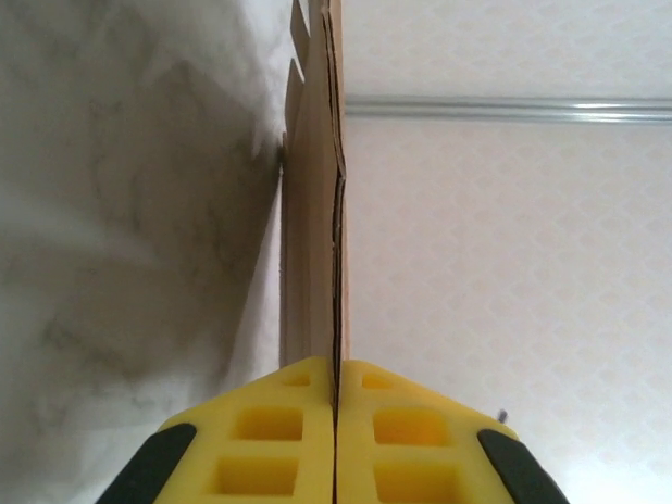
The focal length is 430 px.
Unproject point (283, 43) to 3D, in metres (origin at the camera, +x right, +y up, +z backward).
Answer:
(-0.066, 0.259, -0.525)

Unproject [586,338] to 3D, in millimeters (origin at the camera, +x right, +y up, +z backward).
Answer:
(433, -149, -732)

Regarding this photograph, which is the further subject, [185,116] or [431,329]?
[431,329]

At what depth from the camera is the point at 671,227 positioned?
2.412ft

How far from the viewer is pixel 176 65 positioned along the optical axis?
0.996ft

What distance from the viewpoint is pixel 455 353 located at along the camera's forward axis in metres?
0.765

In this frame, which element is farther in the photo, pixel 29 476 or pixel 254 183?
pixel 254 183

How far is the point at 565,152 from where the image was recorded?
2.590ft

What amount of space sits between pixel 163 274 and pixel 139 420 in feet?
0.341

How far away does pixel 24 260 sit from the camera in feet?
0.645

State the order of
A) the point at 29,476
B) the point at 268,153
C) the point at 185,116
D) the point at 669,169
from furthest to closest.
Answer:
the point at 669,169 → the point at 268,153 → the point at 185,116 → the point at 29,476

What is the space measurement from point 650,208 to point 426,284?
1.355ft

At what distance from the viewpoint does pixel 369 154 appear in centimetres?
85.9

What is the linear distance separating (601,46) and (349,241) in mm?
509

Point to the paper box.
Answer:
(313,229)

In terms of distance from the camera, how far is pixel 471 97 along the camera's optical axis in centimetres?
80.7

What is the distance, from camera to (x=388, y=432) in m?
0.074

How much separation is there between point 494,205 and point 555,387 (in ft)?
1.102
